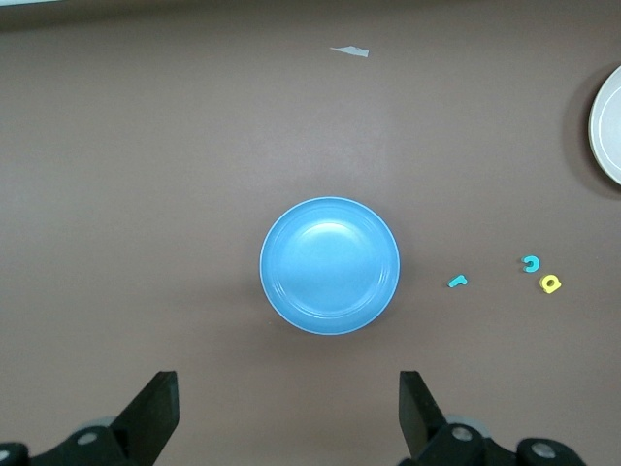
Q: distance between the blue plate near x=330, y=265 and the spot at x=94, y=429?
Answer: 44.9 cm
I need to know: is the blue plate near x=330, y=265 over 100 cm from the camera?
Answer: nope
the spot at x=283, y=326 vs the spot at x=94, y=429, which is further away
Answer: the spot at x=283, y=326
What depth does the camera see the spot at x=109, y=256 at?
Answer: 55.6 cm
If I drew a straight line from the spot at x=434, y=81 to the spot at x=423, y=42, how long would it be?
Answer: 5.6 cm
